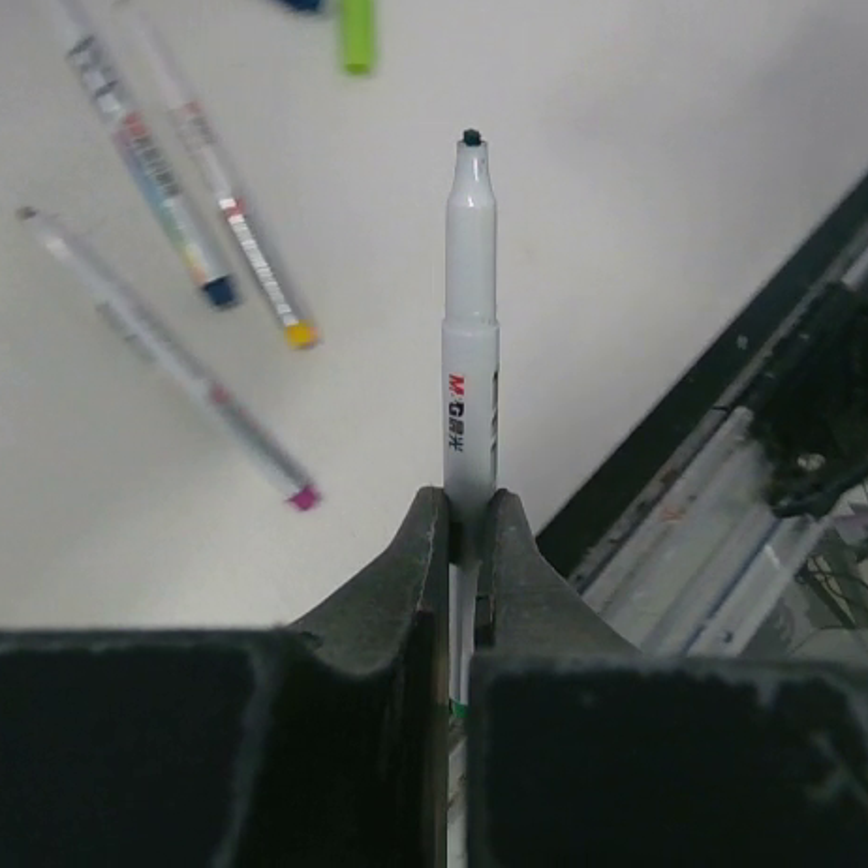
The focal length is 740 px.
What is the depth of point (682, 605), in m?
0.351
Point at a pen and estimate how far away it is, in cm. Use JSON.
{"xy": [123, 309], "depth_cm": 24.0}
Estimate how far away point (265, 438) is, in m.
0.261
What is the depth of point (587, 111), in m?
0.345
